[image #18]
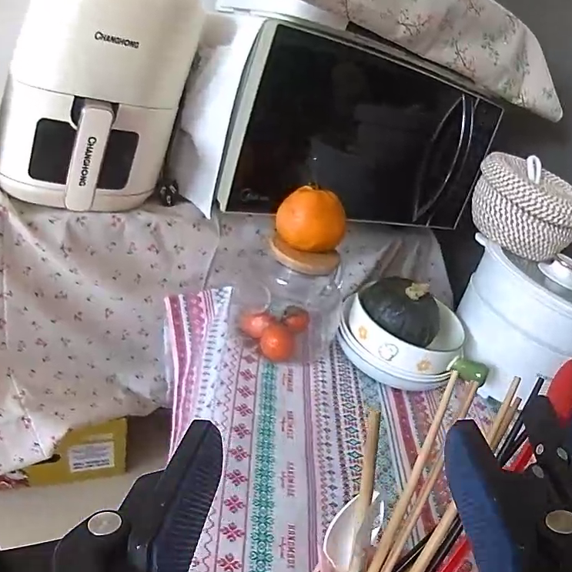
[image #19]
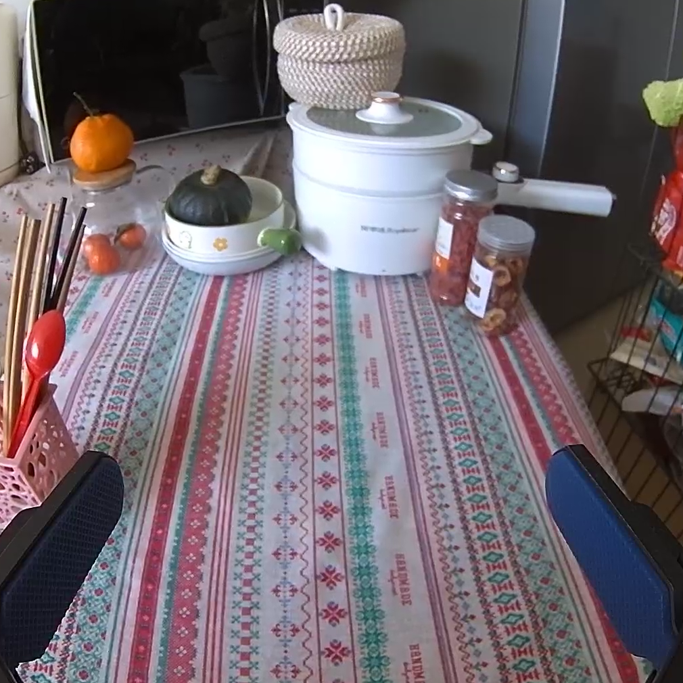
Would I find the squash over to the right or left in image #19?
left
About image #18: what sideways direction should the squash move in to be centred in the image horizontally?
left
